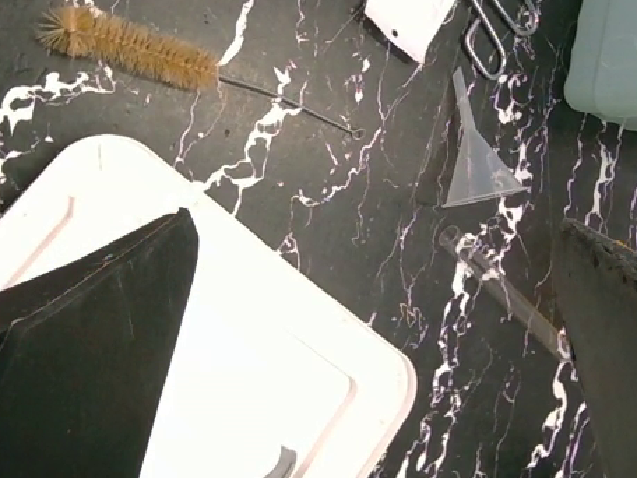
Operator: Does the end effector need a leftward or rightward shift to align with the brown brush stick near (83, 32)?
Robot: left
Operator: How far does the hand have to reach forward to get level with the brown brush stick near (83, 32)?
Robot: around 0.170 meters
